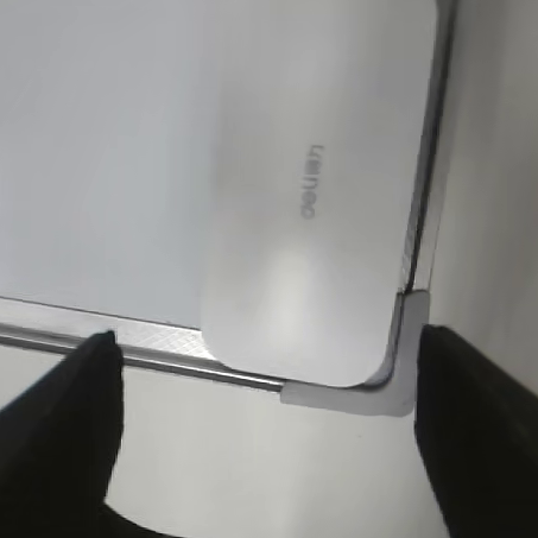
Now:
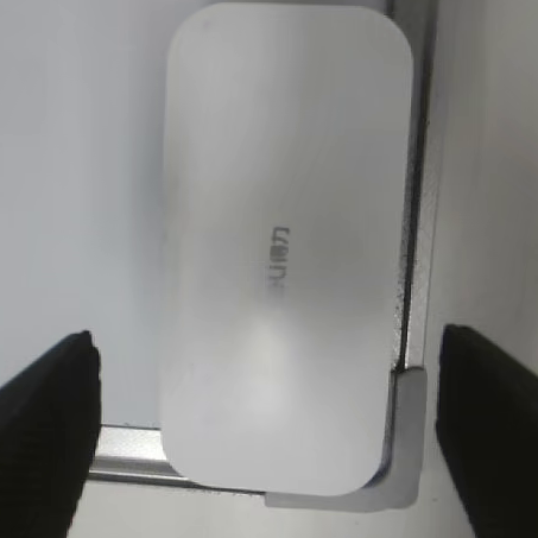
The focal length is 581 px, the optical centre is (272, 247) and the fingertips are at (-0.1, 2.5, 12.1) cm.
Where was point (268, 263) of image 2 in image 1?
[303, 175]
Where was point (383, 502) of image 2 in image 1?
[383, 408]
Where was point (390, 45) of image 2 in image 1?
out of view
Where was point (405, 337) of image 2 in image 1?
[415, 264]
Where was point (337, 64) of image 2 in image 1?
[373, 11]
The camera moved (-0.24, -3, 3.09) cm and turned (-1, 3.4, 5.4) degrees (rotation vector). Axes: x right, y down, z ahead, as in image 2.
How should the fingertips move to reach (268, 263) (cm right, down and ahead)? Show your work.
Same point in image 1: (303, 175)
Lens distortion: small
Corrected for the turn = (303, 175) rotated by (1, -3.4, -5.4) degrees = (261, 164)
Parallax in y = 164 - 263 = -99 px
Pixels from centre = 164 - 247 = -83 px
Depth = (focal length · move down - pixels from centre · move ahead) / parallax = (581 · (-3) - (-83) · 3.09) / (-99) = (-1743 - (-256.47)) / (-99) = -1486.53 / (-99) = 15.0 cm
Right of the camera = (x - centre x) · depth / focal length = (268 - 272) · 15.0 / 581 = -0.1 cm
Down from the camera = (y - centre y) · depth / focal length = (263 - 247) · 15.0 / 581 = 0.4 cm
From the fingertips = (right, down, depth) - fingertips = (-0.1, 0.4, 15.0) - (-0.1, 2.5, 12.1) = (0.0, -2.1, 2.9) cm
Between the fingers? no
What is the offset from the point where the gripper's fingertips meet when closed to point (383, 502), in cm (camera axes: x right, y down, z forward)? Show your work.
Same point in image 1: (383, 408)
Lens distortion: small
Corrected for the turn = (383, 408) rotated by (1, -3.4, -5.4) degrees = (361, 386)
Parallax in y = 386 - 502 = -116 px
Pixels from centre = 386 - 247 = 139 px
Depth = (focal length · move down - pixels from centre · move ahead) / parallax = (581 · (-3) - 139 · 3.09) / (-116) = (-1743 - 429.51) / (-116) = -2172.51 / (-116) = 18.7 cm
Right of the camera = (x - centre x) · depth / focal length = (383 - 272) · 18.7 / 581 = 3.6 cm
Down from the camera = (y - centre y) · depth / focal length = (502 - 247) · 18.7 / 581 = 8.2 cm
From the fingertips = (right, down, depth) - fingertips = (3.6, 8.2, 18.7) - (-0.1, 2.5, 12.1) = (3.7, 5.7, 6.6) cm
Between the fingers? no
